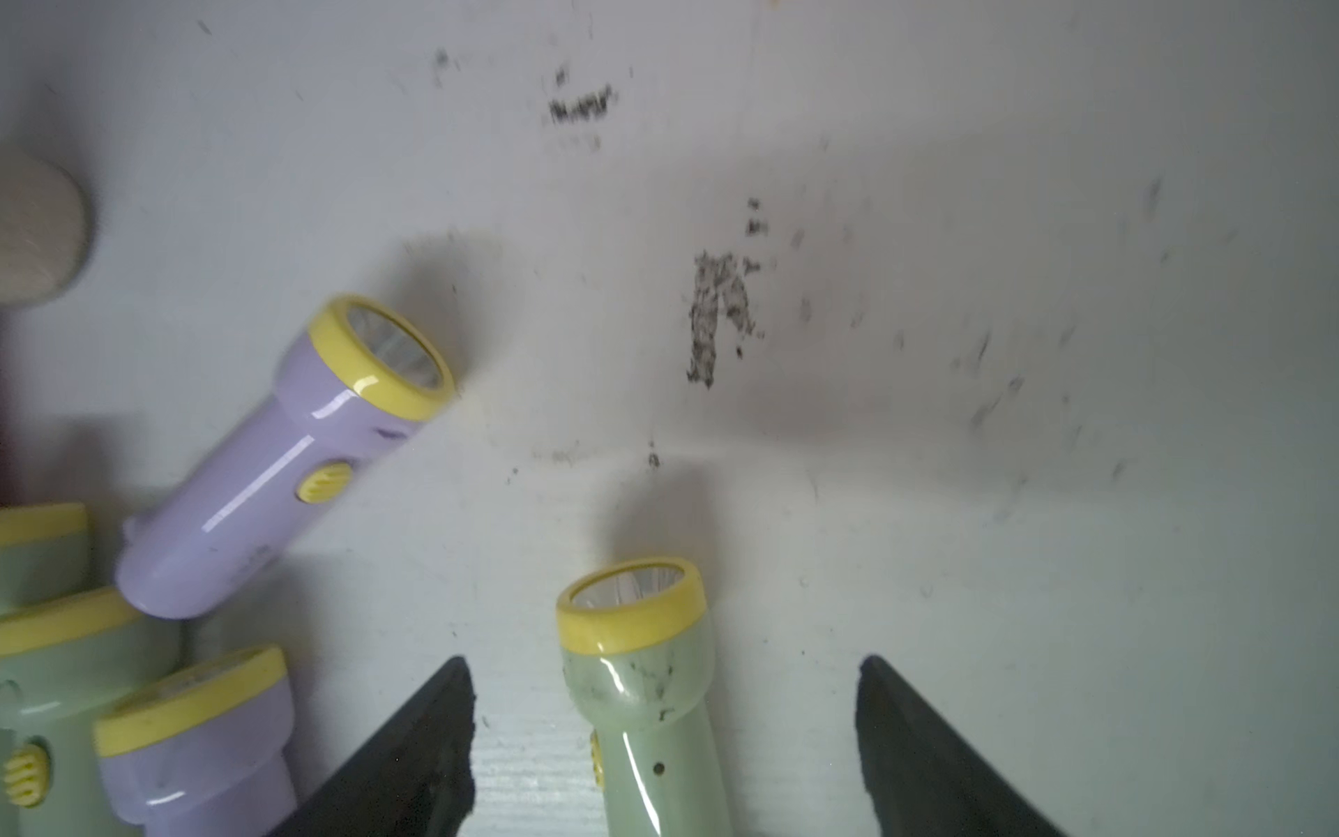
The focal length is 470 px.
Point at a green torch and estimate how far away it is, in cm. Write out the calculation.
Pixel: (646, 702)
Edges: (577, 708), (706, 695)
Size in the image = √((706 - 577)² + (708 - 695)²) = 130 px
Real size ≈ 3.7 cm
Distance from the camera = focal length · real size / size in the image = 470 · 3.7 / 130 = 13.4 cm
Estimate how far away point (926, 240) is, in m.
0.165
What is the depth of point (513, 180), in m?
0.183
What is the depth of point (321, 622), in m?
0.181
